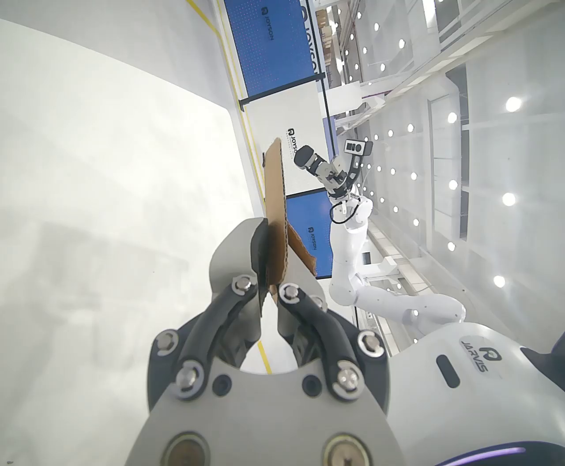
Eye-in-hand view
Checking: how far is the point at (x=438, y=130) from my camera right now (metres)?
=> 4.167 metres.
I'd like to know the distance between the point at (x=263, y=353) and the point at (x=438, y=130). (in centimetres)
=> 532.5 centimetres.
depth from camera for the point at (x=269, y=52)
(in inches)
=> 105.8 inches.
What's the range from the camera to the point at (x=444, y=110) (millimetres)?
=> 3914 millimetres.
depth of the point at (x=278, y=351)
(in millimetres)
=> 2750 millimetres.
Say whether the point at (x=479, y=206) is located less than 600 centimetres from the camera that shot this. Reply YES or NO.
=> YES.
